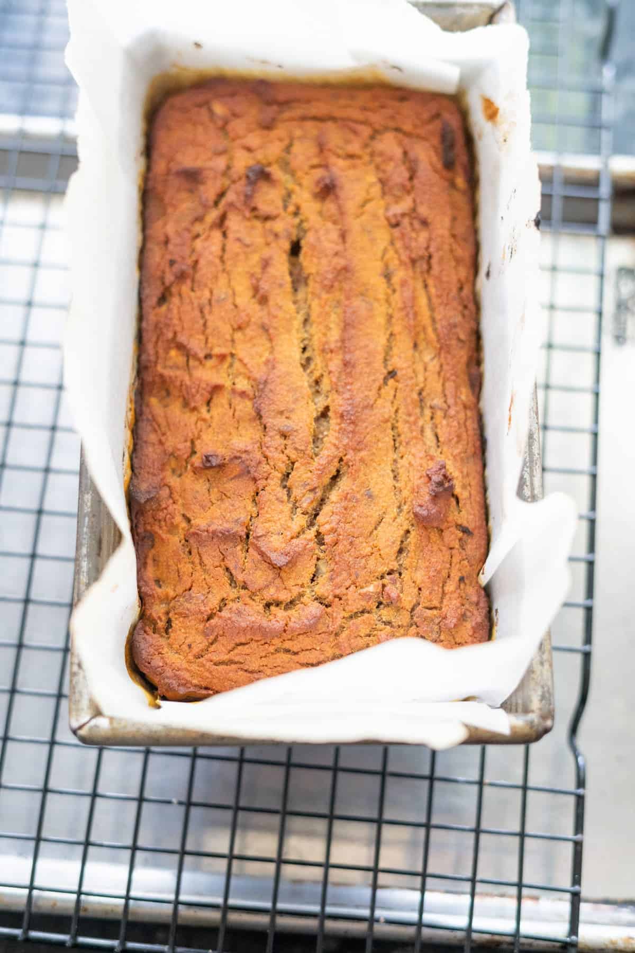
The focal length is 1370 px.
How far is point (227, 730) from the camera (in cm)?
38.6
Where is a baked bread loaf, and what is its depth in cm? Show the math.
Location: (306, 384)
Endpoints: (287, 670), (320, 89)
Span in pixels = √((320 − 287)² + (670 − 89)²) = 582 px
Actual span ≈ 19.0 cm
Distance = focal length × actual span / span in pixels = 1370 × 19.0 / 582 = 44.7 cm
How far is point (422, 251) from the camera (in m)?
0.46
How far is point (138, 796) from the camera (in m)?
0.46
